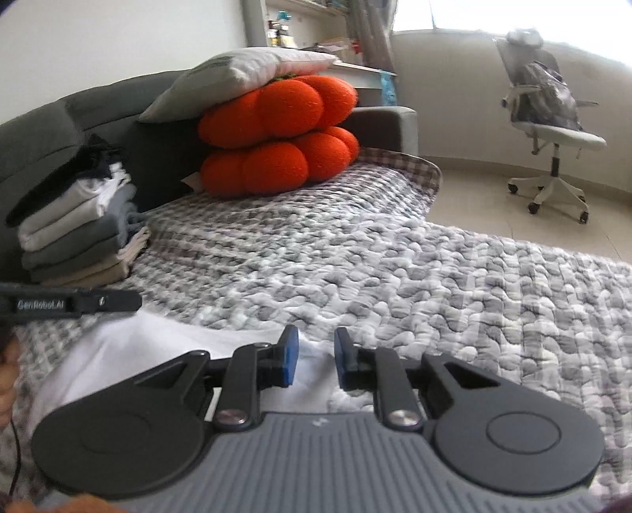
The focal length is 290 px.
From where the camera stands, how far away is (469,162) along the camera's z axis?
6.262 feet

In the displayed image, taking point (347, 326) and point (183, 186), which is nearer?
point (347, 326)

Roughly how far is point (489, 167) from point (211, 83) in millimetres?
2057

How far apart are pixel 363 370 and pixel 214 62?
2.024ft

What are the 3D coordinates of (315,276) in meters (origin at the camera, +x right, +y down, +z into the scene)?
(-0.002, 0.013, 0.273)

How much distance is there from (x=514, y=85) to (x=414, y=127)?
1.091 metres

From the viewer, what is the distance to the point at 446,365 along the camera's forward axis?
0.079 meters

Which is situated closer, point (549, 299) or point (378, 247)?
point (549, 299)

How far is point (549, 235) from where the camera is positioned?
104.9 cm

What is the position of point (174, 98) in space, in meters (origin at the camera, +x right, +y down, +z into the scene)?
(-0.329, -0.377, 0.543)

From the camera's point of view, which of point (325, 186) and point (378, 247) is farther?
point (325, 186)

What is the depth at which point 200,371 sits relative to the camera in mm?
76

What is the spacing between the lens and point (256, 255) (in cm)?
34.1

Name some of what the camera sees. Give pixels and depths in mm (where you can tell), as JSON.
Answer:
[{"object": "office chair", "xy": [561, 135]}, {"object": "pale pillow", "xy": [237, 75], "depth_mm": 444}, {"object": "white garment", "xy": [130, 347], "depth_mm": 174}]

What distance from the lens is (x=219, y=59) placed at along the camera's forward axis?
46.3 centimetres

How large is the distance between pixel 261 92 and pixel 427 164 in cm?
42.9

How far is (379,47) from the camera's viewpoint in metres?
1.663

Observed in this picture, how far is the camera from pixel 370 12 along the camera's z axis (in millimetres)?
1508
